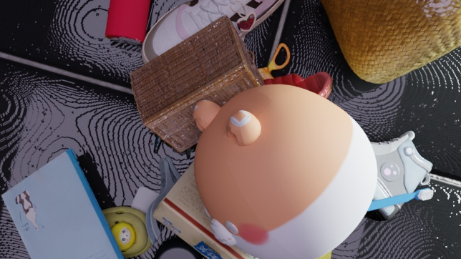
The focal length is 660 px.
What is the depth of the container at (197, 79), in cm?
104.9
